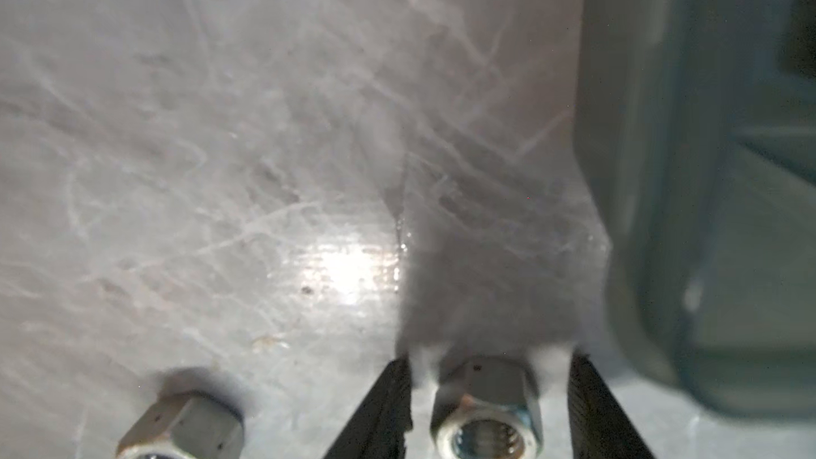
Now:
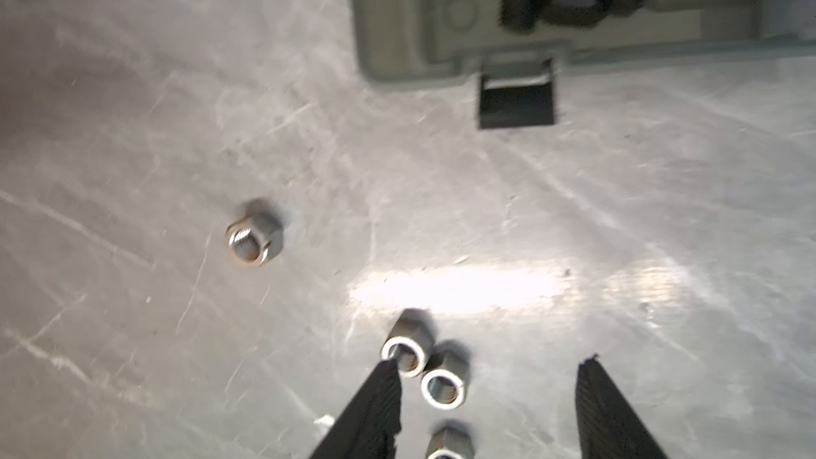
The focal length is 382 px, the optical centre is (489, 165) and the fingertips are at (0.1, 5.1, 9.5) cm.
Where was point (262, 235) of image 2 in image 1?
out of view
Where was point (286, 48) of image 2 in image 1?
[240, 71]
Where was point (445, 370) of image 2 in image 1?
out of view
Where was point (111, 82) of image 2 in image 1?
out of view
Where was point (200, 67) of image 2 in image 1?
[8, 99]
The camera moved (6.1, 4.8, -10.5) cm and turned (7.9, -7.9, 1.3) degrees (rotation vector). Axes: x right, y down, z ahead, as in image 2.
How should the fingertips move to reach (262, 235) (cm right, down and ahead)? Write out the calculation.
Match in image 1: out of view, so can't triangulate
Estimated depth ≈ 19.6 cm
Right of the camera ≈ -11.7 cm
Down from the camera ≈ 3.4 cm
From the fingertips = (right, down, depth) - fingertips = (-11.7, 3.4, 19.6) - (0.1, 5.1, 9.5) = (-11.8, -1.7, 10.1) cm
Between the fingers? no
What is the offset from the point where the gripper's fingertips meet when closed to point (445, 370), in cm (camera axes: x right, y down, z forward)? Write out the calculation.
Match in image 1: out of view, so can't triangulate
Estimated depth ≈ 19.7 cm
Right of the camera ≈ -2.2 cm
Down from the camera ≈ 9.9 cm
From the fingertips = (right, down, depth) - fingertips = (-2.2, 9.9, 19.7) - (0.1, 5.1, 9.5) = (-2.3, 4.8, 10.2) cm
Between the fingers? no
